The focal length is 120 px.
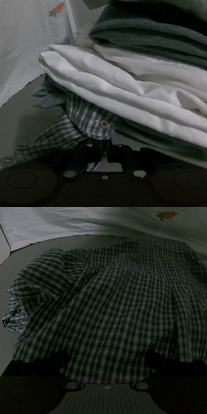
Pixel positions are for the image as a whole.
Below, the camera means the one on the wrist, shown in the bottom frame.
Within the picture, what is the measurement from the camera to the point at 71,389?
0.053 metres

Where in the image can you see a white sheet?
(59, 227)

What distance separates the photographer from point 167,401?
3.8cm

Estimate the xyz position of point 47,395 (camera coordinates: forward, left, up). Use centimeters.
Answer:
(4.4, 2.9, -4.2)

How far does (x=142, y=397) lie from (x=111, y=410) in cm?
1.7

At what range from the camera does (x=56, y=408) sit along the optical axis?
37 millimetres

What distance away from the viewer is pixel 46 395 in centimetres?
4.4

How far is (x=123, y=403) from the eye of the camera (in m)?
0.042

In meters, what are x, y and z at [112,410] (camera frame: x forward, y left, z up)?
(0.038, -0.004, -0.043)

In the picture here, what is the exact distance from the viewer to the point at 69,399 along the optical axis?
1.73 inches

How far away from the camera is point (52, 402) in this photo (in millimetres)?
40

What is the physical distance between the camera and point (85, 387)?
0.055 m

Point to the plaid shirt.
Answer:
[123,302]
